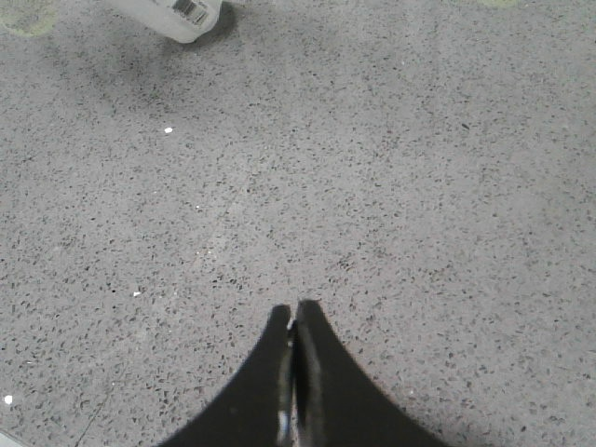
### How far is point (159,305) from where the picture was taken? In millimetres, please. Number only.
258

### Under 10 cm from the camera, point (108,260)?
no

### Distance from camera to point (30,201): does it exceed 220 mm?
yes

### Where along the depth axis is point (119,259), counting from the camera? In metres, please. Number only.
0.280

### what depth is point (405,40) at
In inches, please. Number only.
14.8

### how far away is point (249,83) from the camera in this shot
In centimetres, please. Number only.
36.6

